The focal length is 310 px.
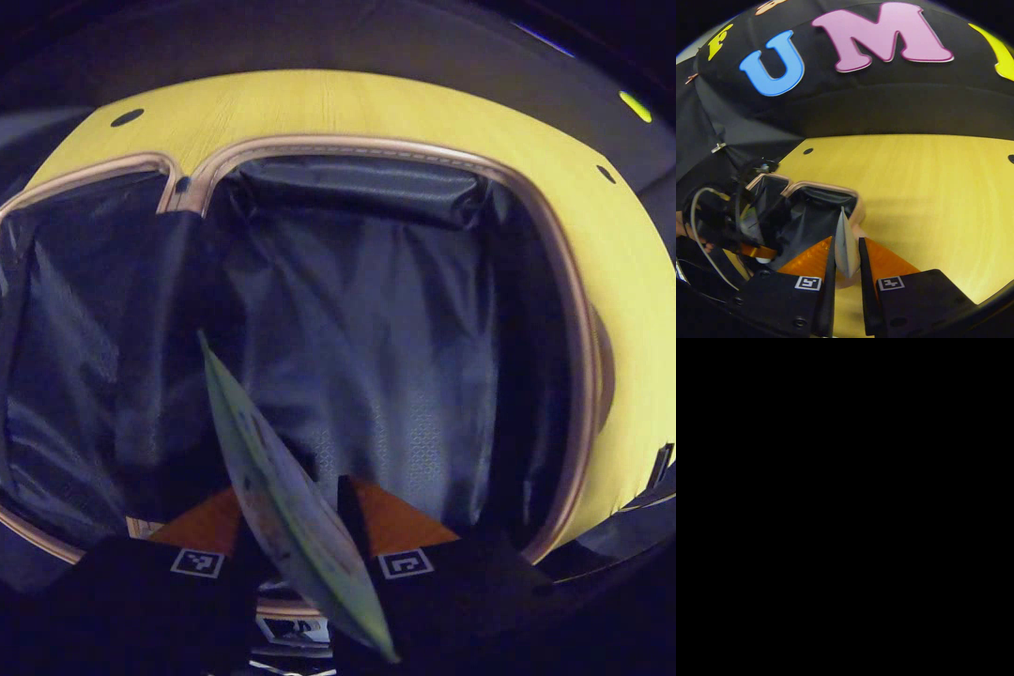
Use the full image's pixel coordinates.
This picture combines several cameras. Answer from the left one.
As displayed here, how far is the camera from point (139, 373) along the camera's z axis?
118 mm

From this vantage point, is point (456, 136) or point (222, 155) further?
point (456, 136)

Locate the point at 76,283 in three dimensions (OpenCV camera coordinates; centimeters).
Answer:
(-19.5, -4.9, 16.0)

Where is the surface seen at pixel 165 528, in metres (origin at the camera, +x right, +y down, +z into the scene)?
(-0.057, 0.076, 0.071)

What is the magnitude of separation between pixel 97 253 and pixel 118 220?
1.27 inches

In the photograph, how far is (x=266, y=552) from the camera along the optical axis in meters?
0.07

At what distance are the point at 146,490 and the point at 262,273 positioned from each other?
169mm

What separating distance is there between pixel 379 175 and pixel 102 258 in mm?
208

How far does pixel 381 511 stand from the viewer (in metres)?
0.10

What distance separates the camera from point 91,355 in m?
0.15

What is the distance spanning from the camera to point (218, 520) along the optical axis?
84 millimetres

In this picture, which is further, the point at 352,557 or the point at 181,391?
the point at 181,391

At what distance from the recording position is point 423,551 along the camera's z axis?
2.51 inches

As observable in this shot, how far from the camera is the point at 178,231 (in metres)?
0.15

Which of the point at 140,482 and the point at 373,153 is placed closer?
the point at 140,482

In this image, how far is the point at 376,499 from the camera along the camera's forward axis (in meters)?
0.11

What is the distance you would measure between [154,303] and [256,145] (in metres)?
0.13
